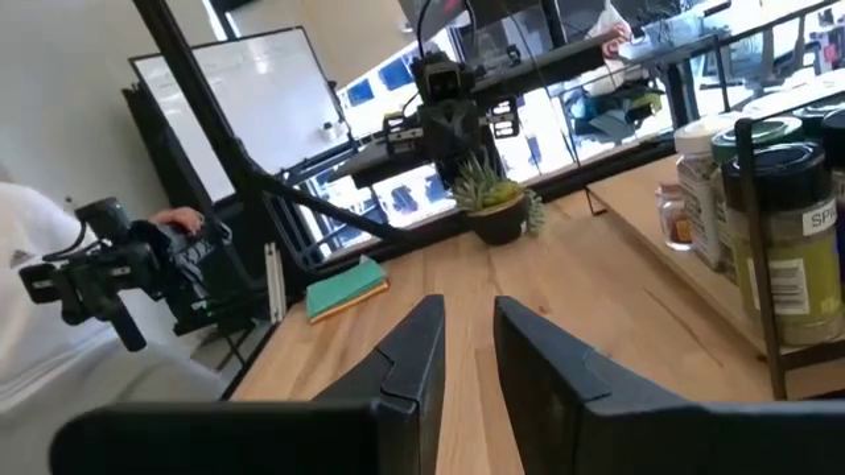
the dark pot, width
Around 3 in, I'd say.
How far does the camera sit from the jar seen at 670,195?
14 in, roughly.
how far apart the dark pot seen at 497,223 and the jar seen at 670,195
Around 11 in, point to point.
distance camera the dark pot
The depth is 25 in.
